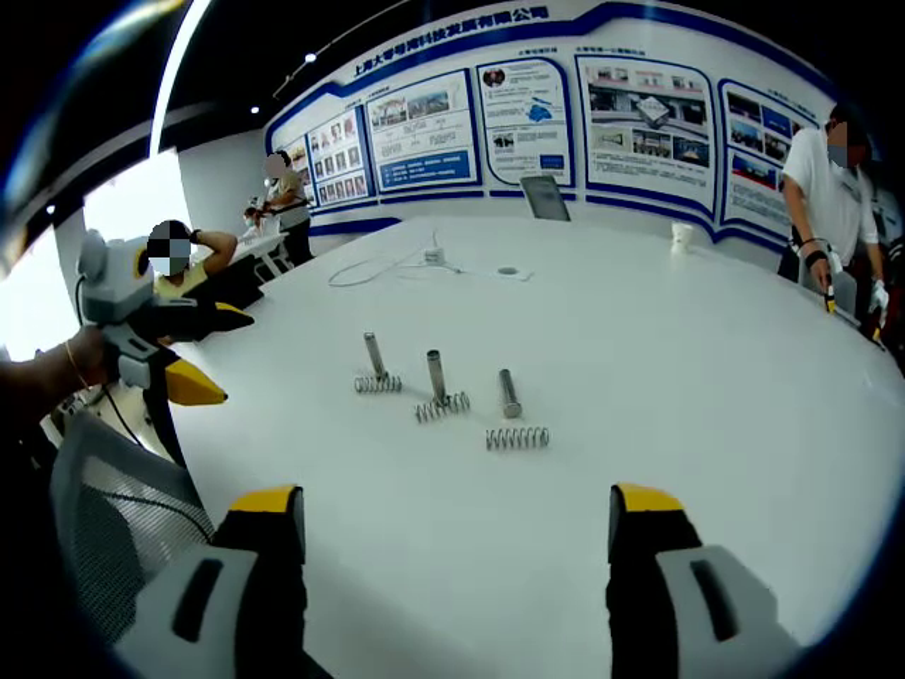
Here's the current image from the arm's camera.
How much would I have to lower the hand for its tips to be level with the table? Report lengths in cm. 8.2 cm.
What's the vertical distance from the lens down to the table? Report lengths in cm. 20.4 cm.
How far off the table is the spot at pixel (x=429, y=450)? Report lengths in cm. 0.0 cm.
